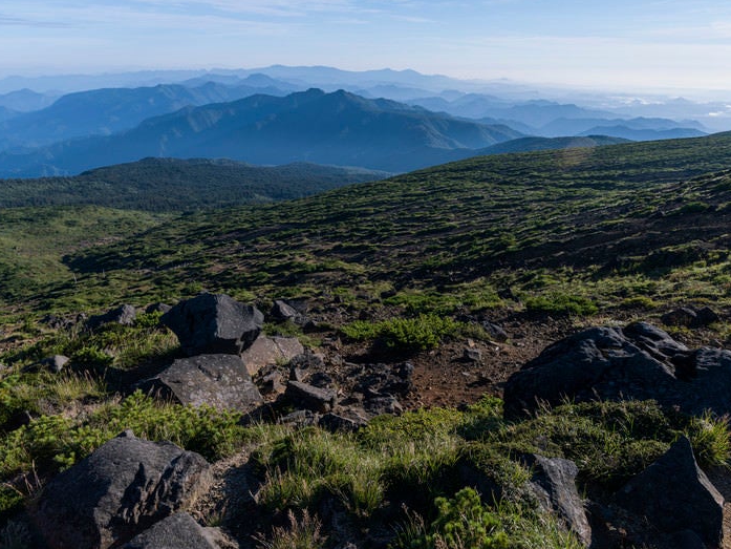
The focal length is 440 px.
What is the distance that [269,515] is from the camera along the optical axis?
4928mm

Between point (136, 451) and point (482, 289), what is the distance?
19.6 metres

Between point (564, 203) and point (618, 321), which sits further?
point (564, 203)

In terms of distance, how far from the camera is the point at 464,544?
3755mm

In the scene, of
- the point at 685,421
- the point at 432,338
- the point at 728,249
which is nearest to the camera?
the point at 685,421

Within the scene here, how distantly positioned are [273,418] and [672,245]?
2307 centimetres

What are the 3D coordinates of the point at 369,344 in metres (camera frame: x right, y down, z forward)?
(0.13, 2.02, 12.57)

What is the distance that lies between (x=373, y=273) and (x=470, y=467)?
27503mm

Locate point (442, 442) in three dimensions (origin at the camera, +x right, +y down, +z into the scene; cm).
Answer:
(102, 222, 578)

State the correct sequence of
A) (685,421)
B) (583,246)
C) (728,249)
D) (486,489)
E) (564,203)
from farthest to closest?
(564,203), (583,246), (728,249), (685,421), (486,489)

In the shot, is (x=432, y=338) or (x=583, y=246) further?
(x=583, y=246)

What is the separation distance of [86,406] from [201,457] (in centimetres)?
394

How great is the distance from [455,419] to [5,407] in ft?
25.0

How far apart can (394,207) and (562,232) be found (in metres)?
38.0

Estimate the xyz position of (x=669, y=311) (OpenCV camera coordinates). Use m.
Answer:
(9.31, 1.12, 13.23)

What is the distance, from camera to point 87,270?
7507 centimetres

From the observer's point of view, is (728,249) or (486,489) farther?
(728,249)

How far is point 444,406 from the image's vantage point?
342 inches

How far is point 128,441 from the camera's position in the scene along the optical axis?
5424mm

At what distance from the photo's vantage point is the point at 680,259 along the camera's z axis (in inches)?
787

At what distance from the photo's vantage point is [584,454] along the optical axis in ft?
17.6

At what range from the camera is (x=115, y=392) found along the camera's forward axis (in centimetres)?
858

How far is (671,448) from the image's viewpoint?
16.1ft
